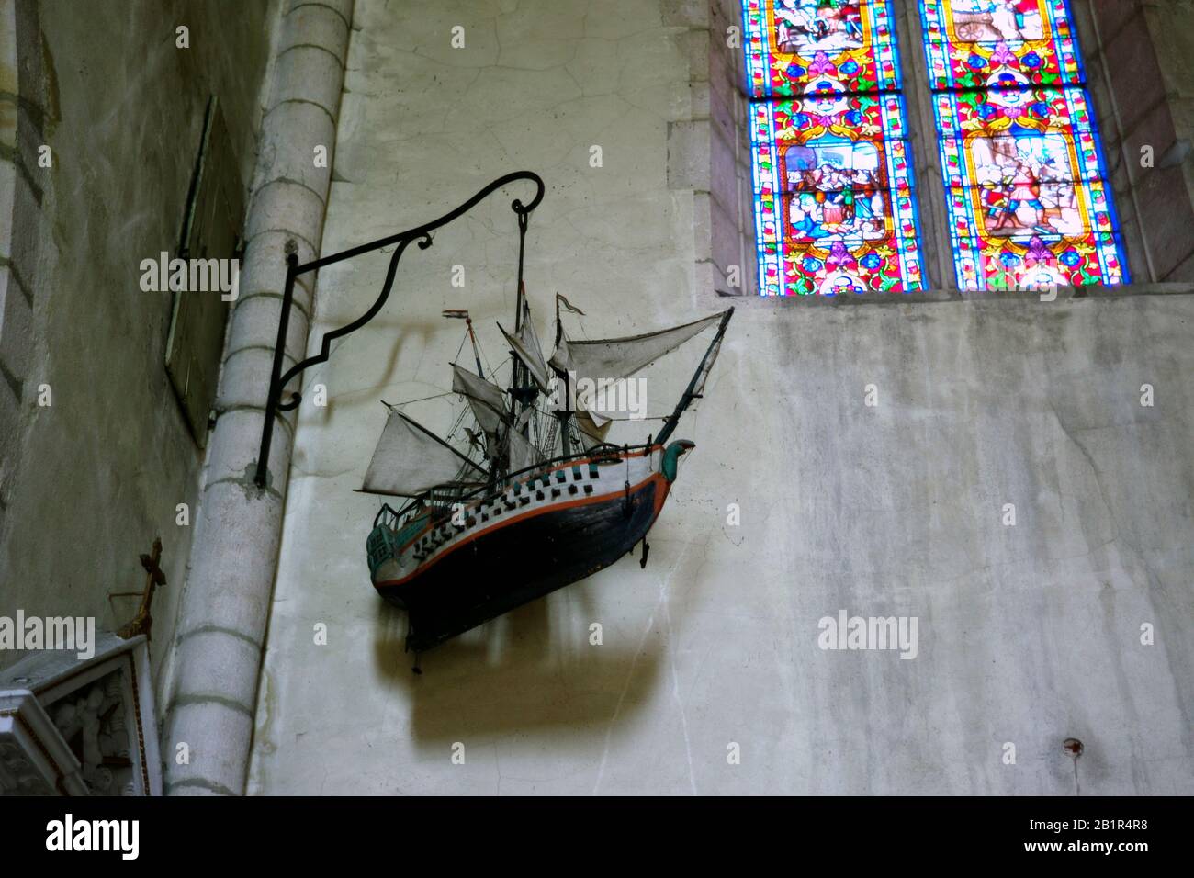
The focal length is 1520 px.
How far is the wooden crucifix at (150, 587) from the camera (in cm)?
446.9
